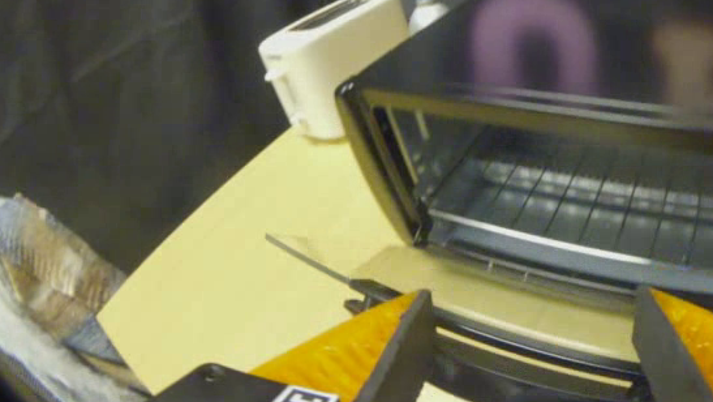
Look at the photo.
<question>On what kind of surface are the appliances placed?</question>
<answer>A pale yellow tabletop</answer>
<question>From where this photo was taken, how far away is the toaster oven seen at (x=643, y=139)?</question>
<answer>5.7 inches</answer>
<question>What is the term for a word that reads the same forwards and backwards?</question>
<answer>Such a word is called a palindrome.</answer>
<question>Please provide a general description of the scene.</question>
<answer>A black toaster oven with its door open stands on a pale yellow table, with a white toaster beside it. Orange and black gripper fingers extend into the view from the bottom, and dark fabric hangs in the background. A patterned cloth is visible at the left edge.</answer>
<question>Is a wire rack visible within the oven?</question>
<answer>Yes, a wire rack is visible within the oven.</answer>
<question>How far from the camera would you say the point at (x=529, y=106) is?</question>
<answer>6.8 inches</answer>
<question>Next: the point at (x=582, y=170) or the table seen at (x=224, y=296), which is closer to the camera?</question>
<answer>the point at (x=582, y=170)</answer>
